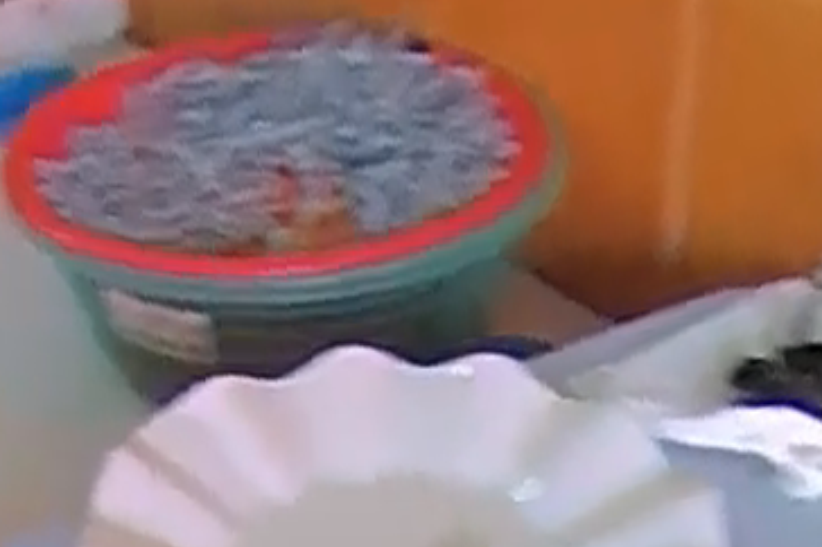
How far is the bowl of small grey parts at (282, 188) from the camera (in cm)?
74.8
